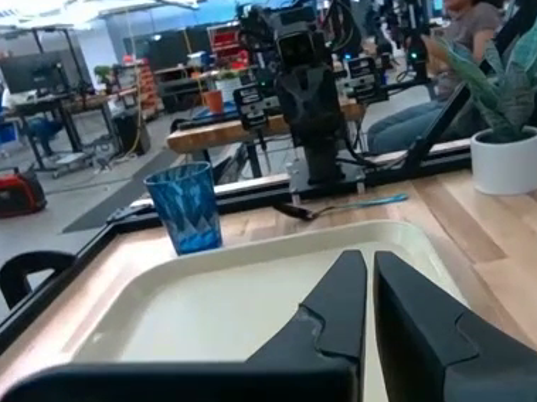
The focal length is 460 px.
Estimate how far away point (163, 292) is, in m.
0.538
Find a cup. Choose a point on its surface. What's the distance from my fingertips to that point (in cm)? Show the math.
Where the fingertips would meet: pixel (380, 274), depth ≈ 11.0 cm
Cup: pixel (182, 186), depth ≈ 57.5 cm
Forward = object depth - fingertip depth = 57.5 - 11.0 = 46.5 cm
Right of the fingertips ≈ -20.5 cm
Down from the fingertips ≈ -3.0 cm
Straight-line distance = √(forward² + right² + down²) = √(46.5² + (-20.5)² + (-3.0)²) = 50.9 cm
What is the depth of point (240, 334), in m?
0.432
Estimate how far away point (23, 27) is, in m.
4.871
